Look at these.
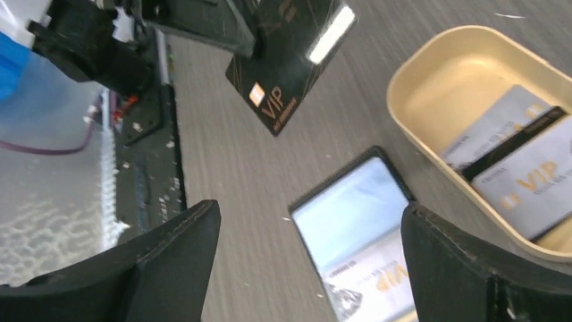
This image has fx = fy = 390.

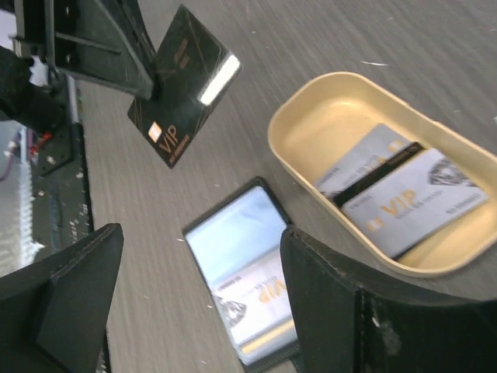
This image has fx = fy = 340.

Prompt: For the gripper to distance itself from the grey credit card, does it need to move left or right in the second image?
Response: left

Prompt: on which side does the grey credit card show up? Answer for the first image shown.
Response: right

